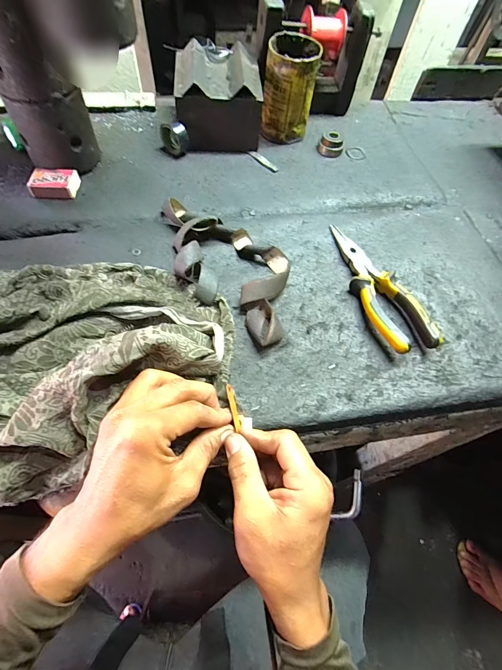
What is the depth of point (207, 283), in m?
0.357
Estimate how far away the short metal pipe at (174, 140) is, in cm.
47.2
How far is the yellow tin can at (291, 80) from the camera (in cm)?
47.9
